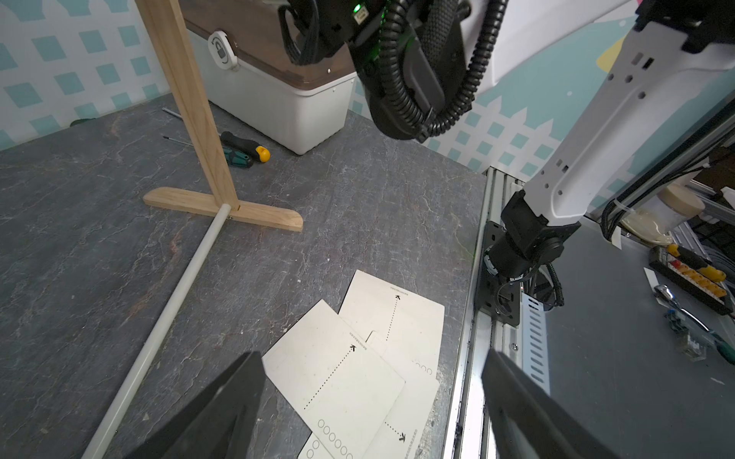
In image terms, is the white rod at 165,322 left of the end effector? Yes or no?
Yes.
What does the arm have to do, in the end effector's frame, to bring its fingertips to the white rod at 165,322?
Left: 21.6 centimetres / down: 12.1 centimetres / forward: 13.4 centimetres.
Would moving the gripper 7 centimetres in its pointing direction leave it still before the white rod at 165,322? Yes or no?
Yes.
